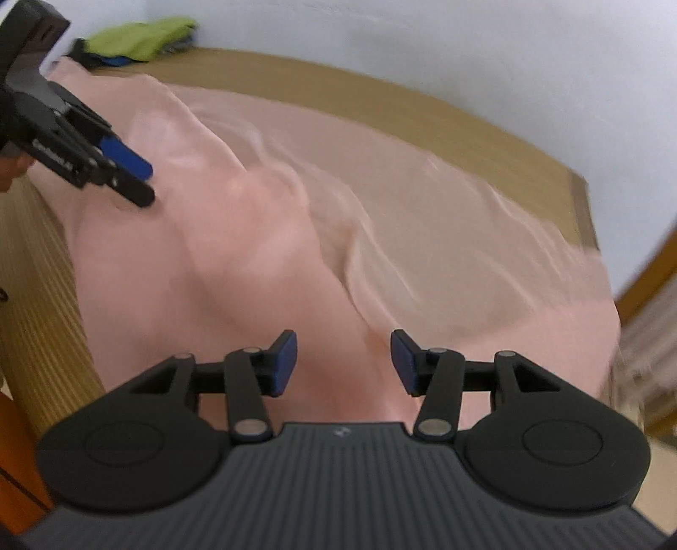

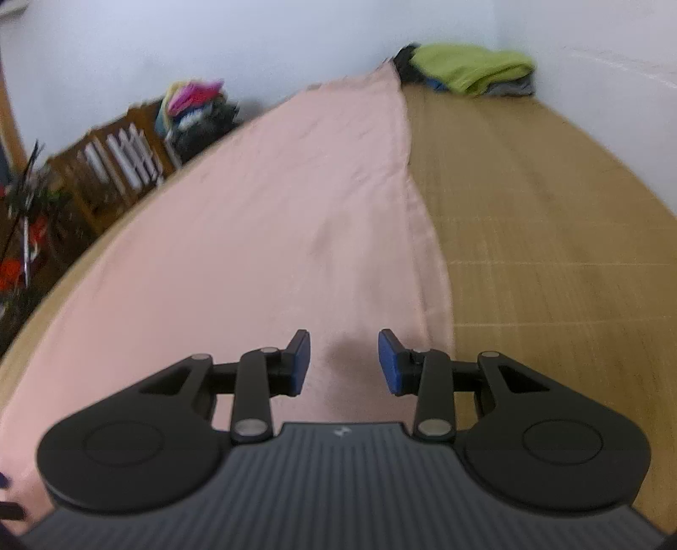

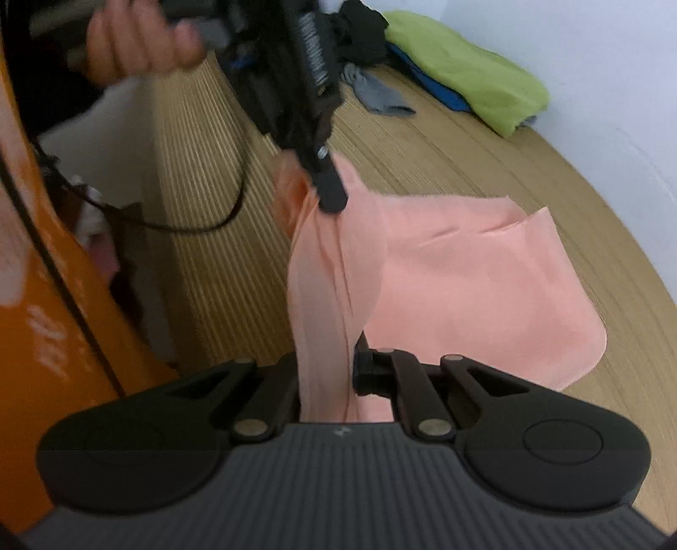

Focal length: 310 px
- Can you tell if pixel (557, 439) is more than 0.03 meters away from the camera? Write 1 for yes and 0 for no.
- 1
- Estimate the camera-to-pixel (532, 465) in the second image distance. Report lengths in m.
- 0.044 meters
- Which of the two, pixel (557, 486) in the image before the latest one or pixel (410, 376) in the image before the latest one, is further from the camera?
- pixel (410, 376) in the image before the latest one
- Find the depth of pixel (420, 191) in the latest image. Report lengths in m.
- 0.389 meters
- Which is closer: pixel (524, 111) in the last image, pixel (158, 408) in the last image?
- pixel (158, 408) in the last image
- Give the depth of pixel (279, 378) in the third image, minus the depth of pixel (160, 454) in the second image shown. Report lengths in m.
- 0.036 meters
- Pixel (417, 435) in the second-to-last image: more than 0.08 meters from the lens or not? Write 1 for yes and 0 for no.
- 0
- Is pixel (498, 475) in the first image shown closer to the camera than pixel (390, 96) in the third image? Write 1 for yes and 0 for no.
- 1
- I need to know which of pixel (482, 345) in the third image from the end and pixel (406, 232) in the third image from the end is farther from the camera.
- pixel (406, 232) in the third image from the end
